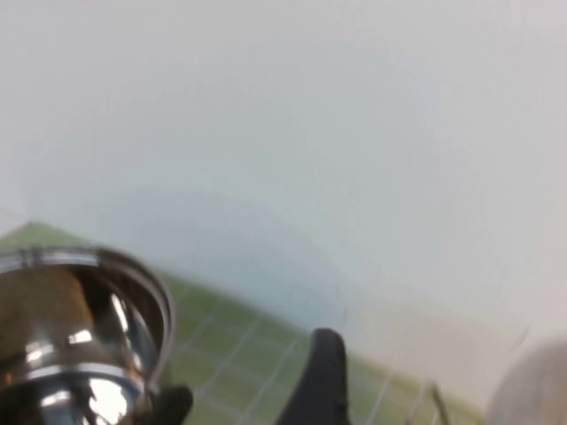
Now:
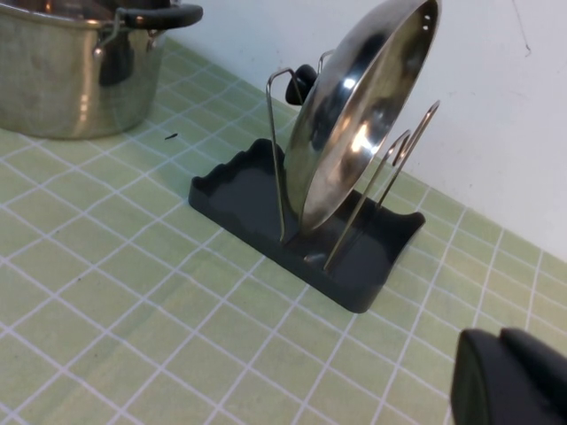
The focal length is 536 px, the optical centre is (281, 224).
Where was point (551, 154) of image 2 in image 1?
out of view
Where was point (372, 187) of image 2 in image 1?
out of view
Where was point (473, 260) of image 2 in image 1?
out of view
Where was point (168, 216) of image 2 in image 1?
out of view
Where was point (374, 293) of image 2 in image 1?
out of view
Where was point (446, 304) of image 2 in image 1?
out of view
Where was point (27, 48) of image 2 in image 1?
out of view
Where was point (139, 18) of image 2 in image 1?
out of view
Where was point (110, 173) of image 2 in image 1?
out of view
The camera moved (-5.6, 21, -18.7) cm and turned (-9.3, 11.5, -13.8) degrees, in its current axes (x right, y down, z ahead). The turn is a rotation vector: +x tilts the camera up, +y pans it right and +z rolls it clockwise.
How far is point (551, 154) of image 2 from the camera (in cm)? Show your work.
In image 1: out of view, so can't triangulate
Depth ~ 56.8 cm
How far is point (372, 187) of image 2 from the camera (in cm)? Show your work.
In image 1: out of view, so can't triangulate
Depth ~ 60.5 cm
